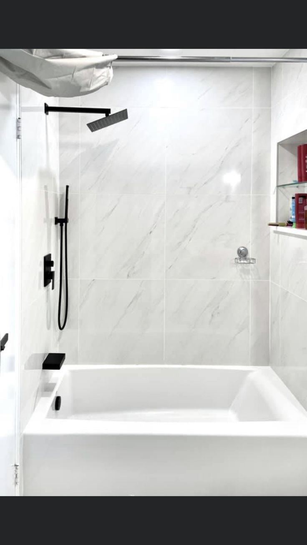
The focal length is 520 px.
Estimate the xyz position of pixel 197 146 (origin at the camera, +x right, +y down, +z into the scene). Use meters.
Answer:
(0.30, -0.87, 3.63)

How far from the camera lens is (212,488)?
2.59 meters

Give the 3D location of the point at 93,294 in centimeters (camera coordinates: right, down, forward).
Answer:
(-42, 16, 371)

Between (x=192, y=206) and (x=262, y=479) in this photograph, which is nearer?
(x=262, y=479)

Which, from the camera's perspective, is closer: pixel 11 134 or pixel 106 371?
pixel 11 134

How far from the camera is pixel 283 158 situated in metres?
3.50

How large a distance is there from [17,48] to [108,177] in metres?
1.85

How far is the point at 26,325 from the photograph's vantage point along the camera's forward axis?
2.63 meters

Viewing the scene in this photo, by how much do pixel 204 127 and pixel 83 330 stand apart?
166 cm

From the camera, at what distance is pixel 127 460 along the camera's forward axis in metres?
2.58

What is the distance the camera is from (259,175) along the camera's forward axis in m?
3.65

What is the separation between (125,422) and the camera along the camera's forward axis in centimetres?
268

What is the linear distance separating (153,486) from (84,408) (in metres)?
1.15

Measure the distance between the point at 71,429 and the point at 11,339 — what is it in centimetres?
60

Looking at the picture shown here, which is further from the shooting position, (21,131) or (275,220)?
(275,220)

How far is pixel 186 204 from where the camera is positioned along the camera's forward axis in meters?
3.66

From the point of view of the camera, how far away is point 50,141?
3.30 m

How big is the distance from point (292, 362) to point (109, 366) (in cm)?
129

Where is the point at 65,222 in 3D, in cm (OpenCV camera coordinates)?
(-59, -34, 350)

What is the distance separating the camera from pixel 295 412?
288cm

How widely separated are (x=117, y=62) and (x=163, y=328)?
1.84 m
